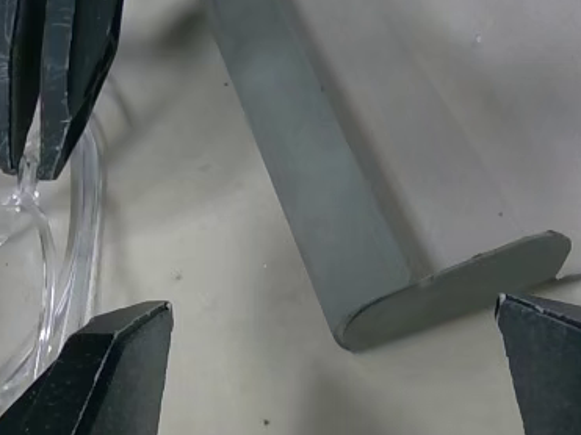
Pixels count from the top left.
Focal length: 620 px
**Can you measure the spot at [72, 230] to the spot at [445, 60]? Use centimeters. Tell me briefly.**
Close to 12.0 cm.

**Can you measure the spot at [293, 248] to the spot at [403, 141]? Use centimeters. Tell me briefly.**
Close to 4.2 cm.

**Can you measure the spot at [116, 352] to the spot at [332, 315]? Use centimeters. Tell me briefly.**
Close to 5.9 cm.

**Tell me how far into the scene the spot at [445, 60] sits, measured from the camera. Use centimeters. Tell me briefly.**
It's about 19.1 cm away.

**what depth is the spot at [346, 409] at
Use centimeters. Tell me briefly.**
13.8 cm or so.

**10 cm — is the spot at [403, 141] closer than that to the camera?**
no

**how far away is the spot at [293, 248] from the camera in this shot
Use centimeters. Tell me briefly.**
About 16.5 cm.

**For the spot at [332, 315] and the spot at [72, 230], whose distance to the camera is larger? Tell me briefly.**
Looks like the spot at [72, 230].

